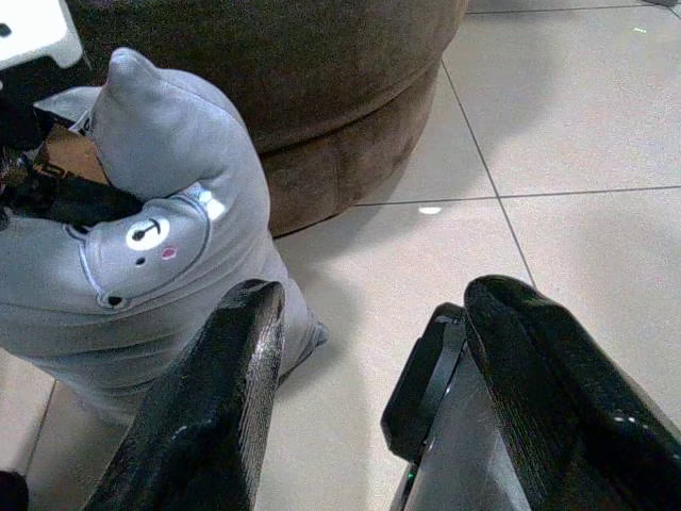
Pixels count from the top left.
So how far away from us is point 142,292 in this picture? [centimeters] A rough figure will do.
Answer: 27 cm, roughly.
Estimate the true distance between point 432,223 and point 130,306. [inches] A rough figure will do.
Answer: About 18 in apart.
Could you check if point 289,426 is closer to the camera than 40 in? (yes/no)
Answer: Yes
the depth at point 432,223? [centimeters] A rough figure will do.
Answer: That's 63 cm.
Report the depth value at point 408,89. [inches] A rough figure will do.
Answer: Roughly 19 in from the viewpoint.
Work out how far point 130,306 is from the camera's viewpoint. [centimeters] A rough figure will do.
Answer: I'd say 27 cm.
